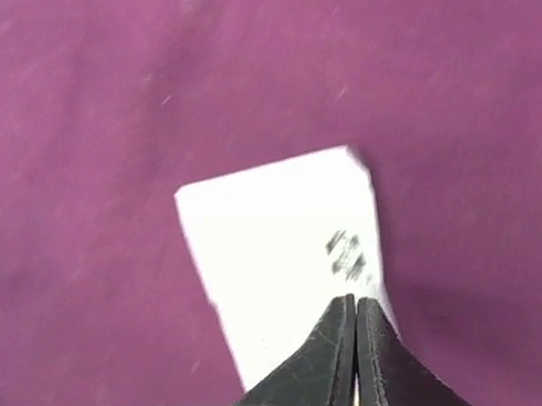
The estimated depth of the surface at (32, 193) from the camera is 206 mm.
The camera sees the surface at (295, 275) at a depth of 161 mm.
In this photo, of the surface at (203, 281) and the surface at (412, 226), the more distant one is the surface at (203, 281).
